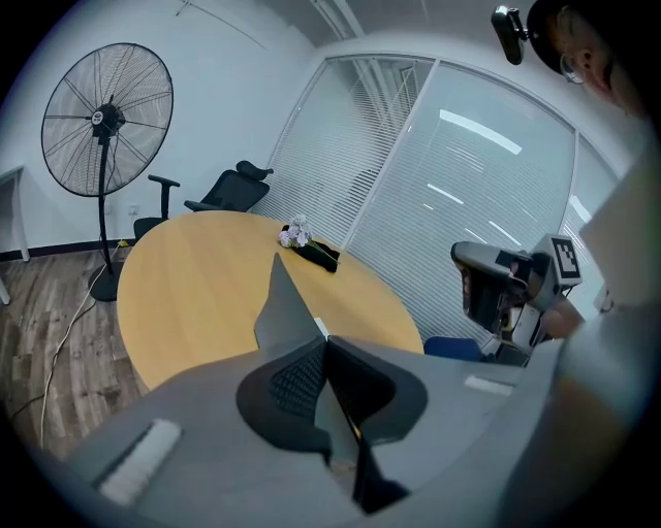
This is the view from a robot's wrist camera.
What is the distance between the camera and the spot at pixel <368, 217> (mm)?

about 941 mm

The spot at pixel <228, 141> vs the spot at pixel <385, 311>: is the first one farther from the camera?

yes

dist the spot at pixel <385, 311> to the spot at pixel <300, 199> (mm)?

about 1041 mm

Camera-wise, the spot at pixel <418, 183> or the spot at pixel <228, 303>, which is closer?

the spot at pixel <228, 303>

What's the camera depth reading for the spot at pixel <374, 176> (mm)?

about 882 mm

distance camera the spot at pixel <300, 199>
Give it in mm.

about 1197 mm

What distance is there between the spot at pixel <368, 217> and the spot at pixel <228, 141> (mm)?

about 1377 mm

